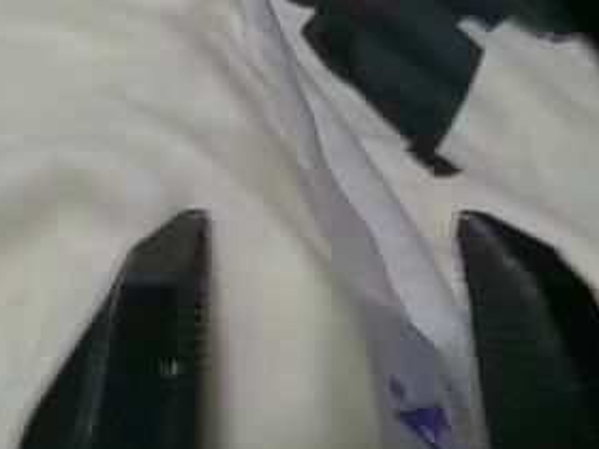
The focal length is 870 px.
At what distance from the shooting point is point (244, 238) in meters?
0.122

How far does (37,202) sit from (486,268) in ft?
0.224

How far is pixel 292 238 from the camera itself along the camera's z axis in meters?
0.124

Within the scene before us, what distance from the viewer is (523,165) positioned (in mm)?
279

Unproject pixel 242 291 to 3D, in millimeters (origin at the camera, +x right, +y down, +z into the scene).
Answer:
(-7, 8, 114)

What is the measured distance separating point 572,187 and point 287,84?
0.447 ft

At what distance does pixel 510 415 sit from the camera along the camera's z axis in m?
0.095

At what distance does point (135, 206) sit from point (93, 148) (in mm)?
15

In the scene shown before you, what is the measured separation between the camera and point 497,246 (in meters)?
0.102

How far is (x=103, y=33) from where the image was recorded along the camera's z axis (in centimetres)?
18.0

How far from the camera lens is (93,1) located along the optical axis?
194 mm

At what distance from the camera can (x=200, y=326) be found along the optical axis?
0.089 meters

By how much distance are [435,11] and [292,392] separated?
23.8 centimetres

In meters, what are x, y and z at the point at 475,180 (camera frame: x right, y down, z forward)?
(0.053, -0.014, 0.265)

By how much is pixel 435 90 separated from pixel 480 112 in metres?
0.017

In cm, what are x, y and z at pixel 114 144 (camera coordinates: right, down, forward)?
(-2.9, -1.3, 13.7)

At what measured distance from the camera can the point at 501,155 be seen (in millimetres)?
281
